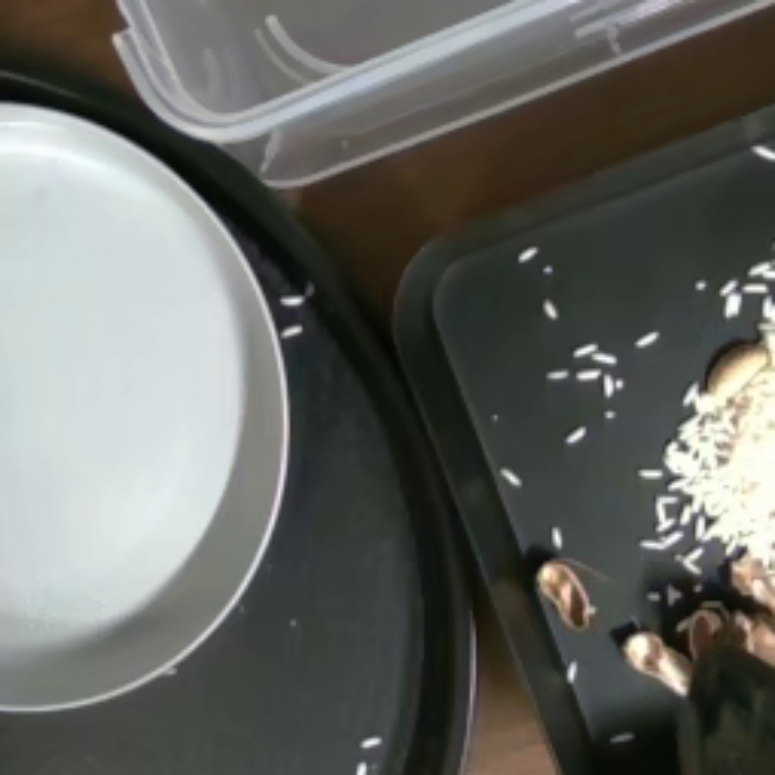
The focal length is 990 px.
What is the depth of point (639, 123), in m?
0.284
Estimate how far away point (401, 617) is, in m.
0.304
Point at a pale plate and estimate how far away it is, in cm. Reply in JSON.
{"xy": [7, 389], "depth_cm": 31.8}
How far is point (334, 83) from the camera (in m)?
0.195
